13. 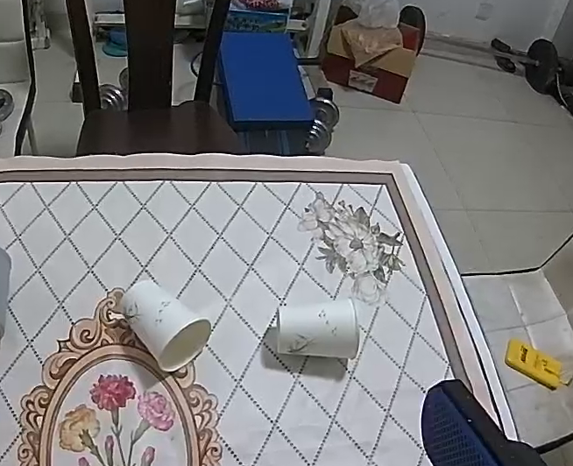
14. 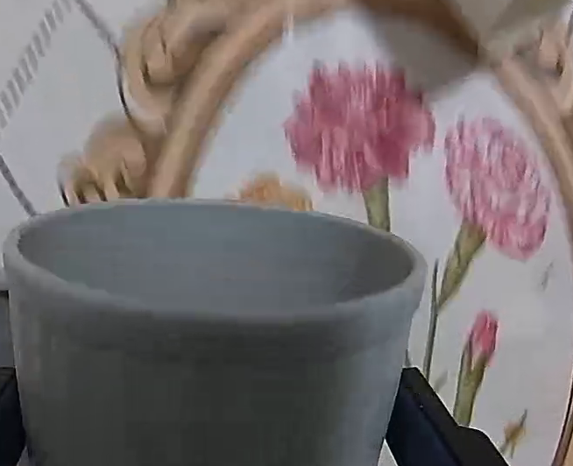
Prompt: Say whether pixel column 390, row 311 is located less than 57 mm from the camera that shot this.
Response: no

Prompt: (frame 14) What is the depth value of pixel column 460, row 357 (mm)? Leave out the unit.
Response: 170

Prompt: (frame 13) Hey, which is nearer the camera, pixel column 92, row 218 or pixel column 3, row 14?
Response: pixel column 92, row 218

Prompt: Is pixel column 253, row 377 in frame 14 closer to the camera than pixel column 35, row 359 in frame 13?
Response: yes

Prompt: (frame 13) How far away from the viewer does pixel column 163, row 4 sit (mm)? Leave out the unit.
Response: 1207

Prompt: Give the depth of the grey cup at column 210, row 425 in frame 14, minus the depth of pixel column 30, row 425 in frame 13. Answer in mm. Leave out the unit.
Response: -422

